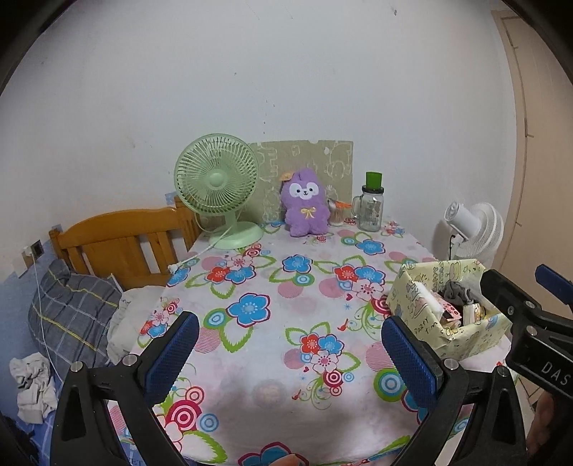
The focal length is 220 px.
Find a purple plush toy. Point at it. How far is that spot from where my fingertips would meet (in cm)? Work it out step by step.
Where the fingertips would meet: at (288, 308), depth ≈ 13.1 cm
Purple plush toy: at (305, 204), depth ≈ 64.8 cm
Ahead = object depth − fingertip depth = 64.8 − 13.1 = 51.7 cm
Right of the fingertips ≈ 5.1 cm
Down from the fingertips ≈ -17.1 cm
Total distance = √(ahead² + right² + down²) = √(51.7² + 5.1² + (-17.1)²) = 54.7 cm
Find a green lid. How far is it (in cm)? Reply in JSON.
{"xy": [374, 180], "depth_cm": 61.1}
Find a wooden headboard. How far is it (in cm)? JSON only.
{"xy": [122, 244], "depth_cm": 73.5}
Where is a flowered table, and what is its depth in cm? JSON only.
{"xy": [272, 323], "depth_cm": 37.1}
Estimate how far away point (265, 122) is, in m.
0.629
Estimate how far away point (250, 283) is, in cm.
47.7
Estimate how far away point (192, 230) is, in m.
0.735
